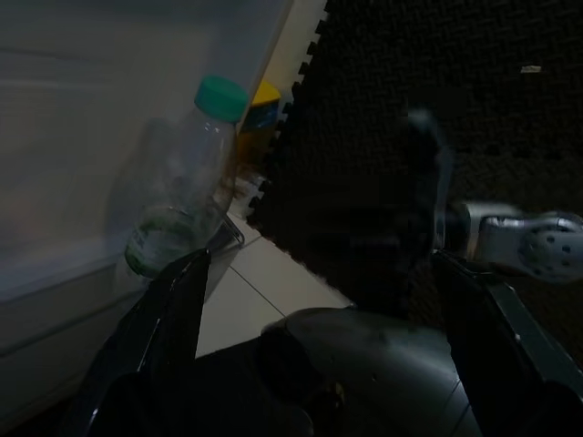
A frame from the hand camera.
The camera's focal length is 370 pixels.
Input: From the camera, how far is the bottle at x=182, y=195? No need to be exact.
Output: Roughly 285 millimetres.
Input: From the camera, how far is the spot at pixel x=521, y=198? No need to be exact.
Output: Roughly 779 millimetres.
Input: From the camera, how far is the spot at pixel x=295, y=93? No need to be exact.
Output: Roughly 1017 millimetres.
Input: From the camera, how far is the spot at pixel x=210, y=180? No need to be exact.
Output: Roughly 283 millimetres.
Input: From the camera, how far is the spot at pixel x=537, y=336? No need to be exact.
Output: Roughly 72 millimetres.
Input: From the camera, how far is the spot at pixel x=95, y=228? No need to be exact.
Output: Roughly 323 millimetres.
